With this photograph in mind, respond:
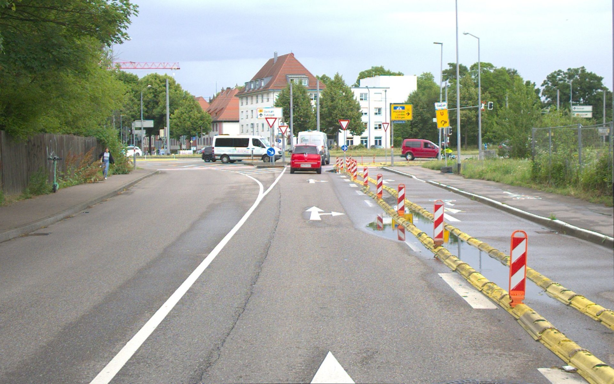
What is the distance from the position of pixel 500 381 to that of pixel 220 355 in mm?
2001

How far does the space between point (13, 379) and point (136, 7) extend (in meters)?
18.3

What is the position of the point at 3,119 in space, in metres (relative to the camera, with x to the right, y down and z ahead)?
(-8.37, -1.90, 30.43)

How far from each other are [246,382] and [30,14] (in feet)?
65.8

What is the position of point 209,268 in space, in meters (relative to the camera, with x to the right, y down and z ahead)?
(-1.12, 0.95, 12.95)

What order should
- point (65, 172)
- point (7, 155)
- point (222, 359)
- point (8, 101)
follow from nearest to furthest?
1. point (222, 359)
2. point (7, 155)
3. point (8, 101)
4. point (65, 172)

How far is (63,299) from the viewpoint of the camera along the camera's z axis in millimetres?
10510

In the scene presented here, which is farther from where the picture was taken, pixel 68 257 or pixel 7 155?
pixel 7 155

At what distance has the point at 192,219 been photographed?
21205 mm

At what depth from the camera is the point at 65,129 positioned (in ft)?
136

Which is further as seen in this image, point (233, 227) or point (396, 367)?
point (233, 227)

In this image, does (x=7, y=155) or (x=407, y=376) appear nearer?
(x=407, y=376)

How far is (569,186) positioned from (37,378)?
25616mm

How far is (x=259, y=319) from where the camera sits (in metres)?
9.31

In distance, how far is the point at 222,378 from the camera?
6.96 meters

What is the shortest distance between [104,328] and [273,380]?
2.48m

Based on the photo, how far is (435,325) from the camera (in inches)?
355

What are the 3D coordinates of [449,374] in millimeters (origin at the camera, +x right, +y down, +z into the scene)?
(936, 1197, 7095)

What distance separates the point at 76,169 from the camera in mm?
43819

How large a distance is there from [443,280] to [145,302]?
368 cm

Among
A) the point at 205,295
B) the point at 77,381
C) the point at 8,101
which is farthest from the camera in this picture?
the point at 8,101

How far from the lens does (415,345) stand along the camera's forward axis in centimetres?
814

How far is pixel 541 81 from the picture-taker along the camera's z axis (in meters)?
76.8
